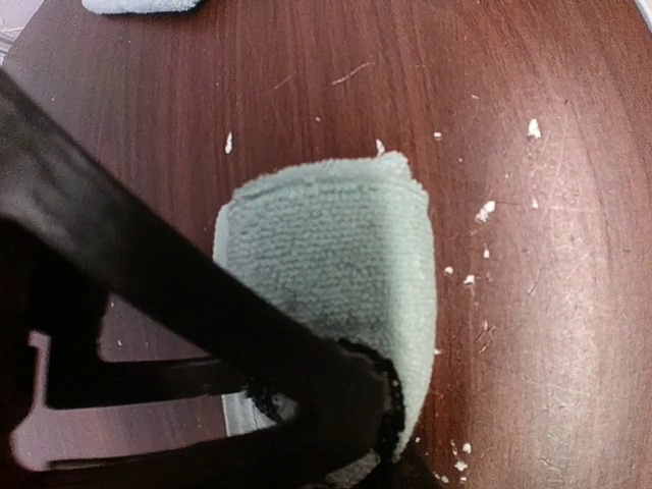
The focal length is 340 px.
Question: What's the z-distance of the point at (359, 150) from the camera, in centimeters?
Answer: 11 centimeters

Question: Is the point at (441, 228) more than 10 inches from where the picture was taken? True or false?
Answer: false

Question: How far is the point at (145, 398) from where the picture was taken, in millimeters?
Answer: 83 millimeters

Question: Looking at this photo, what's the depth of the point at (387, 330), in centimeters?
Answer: 10 centimeters

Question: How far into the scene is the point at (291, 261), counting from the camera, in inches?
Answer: 5 inches

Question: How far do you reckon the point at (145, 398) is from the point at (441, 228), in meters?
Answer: 0.10 meters

